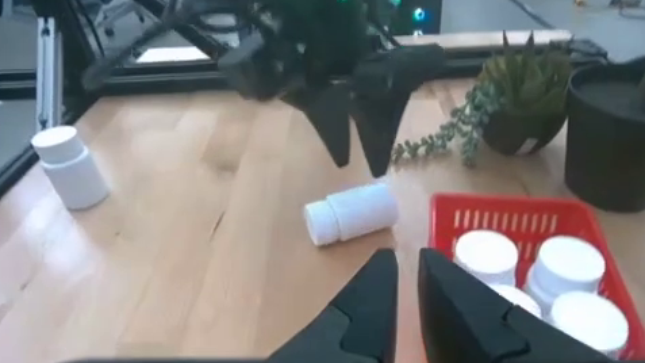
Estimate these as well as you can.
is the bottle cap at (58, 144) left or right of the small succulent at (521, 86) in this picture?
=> left
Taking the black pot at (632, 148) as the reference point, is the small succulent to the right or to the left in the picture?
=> left
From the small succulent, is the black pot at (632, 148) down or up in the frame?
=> down
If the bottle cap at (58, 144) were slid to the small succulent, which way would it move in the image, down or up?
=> up
